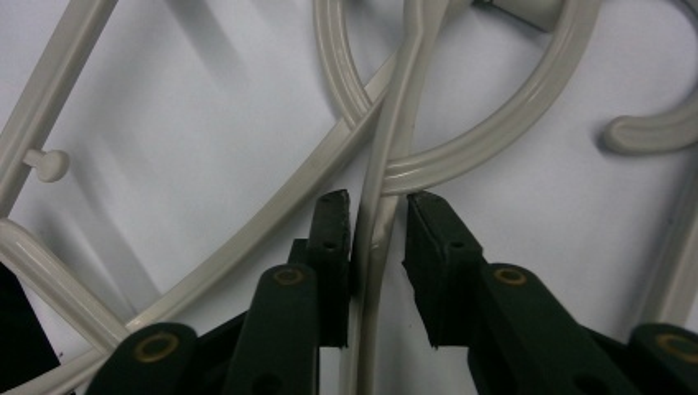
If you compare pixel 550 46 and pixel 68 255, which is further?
pixel 68 255

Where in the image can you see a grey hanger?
(387, 173)

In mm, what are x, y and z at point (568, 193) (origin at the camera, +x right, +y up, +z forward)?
(69, 1, 111)

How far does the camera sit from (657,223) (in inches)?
4.28

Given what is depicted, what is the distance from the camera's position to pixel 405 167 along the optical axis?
9.9cm

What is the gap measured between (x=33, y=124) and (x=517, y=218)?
0.149 m

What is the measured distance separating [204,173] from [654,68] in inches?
5.83

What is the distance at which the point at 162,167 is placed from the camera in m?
0.123

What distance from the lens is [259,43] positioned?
12.2 centimetres

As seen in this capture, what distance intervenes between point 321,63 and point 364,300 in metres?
0.074

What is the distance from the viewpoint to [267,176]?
0.119 metres

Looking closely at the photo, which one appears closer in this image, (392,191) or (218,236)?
(392,191)

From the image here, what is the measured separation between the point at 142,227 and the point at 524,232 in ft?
0.414

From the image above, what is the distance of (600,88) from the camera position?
112 mm

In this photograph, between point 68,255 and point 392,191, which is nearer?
point 392,191

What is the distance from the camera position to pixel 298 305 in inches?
2.41

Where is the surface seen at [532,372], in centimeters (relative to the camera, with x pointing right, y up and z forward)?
(2.5, -2.4, 4.8)

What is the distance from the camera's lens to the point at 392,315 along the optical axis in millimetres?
114
